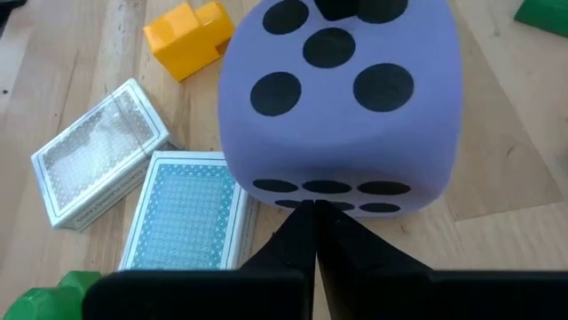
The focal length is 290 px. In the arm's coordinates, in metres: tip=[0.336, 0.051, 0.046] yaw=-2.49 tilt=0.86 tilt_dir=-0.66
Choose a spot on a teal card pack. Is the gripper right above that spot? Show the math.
Teal card pack: at (190, 235)
Where the gripper would land: (312, 210)
Error right in the picture: about -0.068 m
Error up in the picture: about -0.001 m
Picture right, in the arm's axes = (cos(yaw), sin(yaw)) = (cos(-2.49), sin(-2.49)) = (-0.795, -0.606)
Picture up, in the arm's axes = (-sin(yaw), cos(yaw)) = (0.606, -0.795)
Move = error right * picture right + error up * picture up = -0.068 * (-0.795, -0.606) + (-0.001) * (0.606, -0.795) = (0.053, 0.042) m
Target = tip + move = (0.336, 0.051) + (0.053, 0.042) = (0.389, 0.093) m
Distance to move = sqrt(0.053^2 + 0.042^2) = 0.068 m
Lined up (within 0.02 m)? 0.068 >= 0.02, so no
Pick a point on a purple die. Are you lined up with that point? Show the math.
Purple die: at (340, 87)
Where the gripper would land: (312, 210)
Error right in the picture: about 0.017 m
Error up in the picture: about 0.024 m
Picture right, in the arm's axes = (cos(yaw), sin(yaw)) = (cos(-2.49), sin(-2.49)) = (-0.795, -0.606)
Picture up, in the arm's axes = (-sin(yaw), cos(yaw)) = (0.606, -0.795)
Move = error right * picture right + error up * picture up = 0.017 * (-0.795, -0.606) + 0.024 * (0.606, -0.795) = (0.001, -0.029) m
Target = tip + move = (0.336, 0.051) + (0.001, -0.029) = (0.337, 0.022) m
Distance to move = sqrt(0.001^2 + (-0.029)^2) = 0.029 m
Lined up (within 0.02 m)? 0.029 >= 0.02, so no
